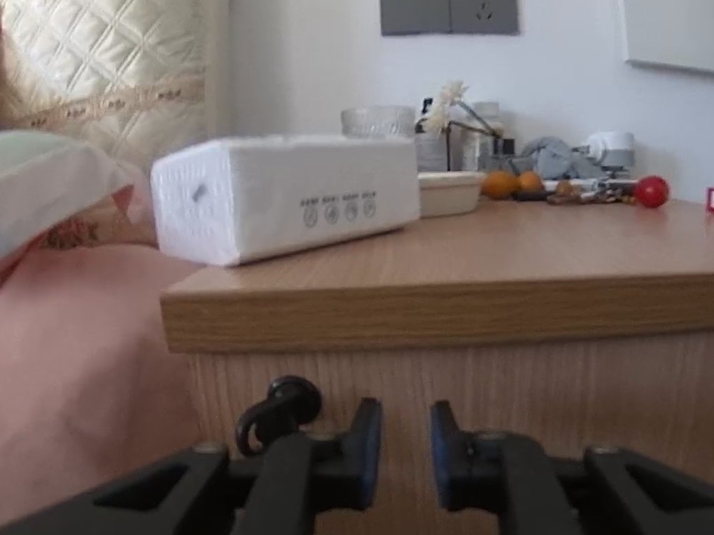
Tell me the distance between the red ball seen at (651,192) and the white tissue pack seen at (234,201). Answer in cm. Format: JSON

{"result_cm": 34.6}

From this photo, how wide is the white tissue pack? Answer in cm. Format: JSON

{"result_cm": 5.5}

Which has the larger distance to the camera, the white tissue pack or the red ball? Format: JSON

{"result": "red ball"}

